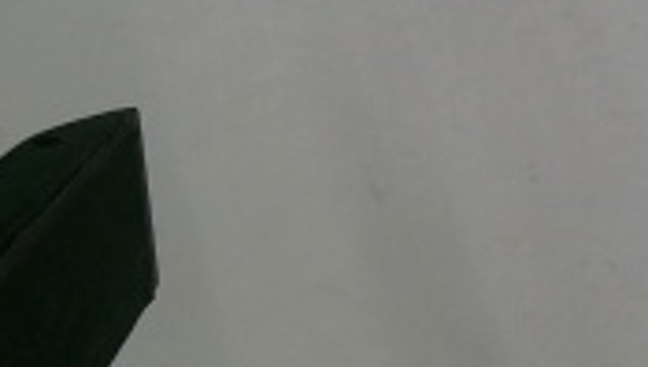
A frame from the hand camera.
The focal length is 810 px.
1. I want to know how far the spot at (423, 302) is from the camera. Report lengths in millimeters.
262 mm
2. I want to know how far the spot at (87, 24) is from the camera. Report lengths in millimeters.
292 mm
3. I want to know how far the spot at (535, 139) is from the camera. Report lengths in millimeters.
268 mm
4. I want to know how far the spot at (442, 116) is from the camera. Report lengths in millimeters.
273 mm
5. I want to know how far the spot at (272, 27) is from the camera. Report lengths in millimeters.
285 mm
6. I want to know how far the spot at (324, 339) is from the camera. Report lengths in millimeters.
264 mm
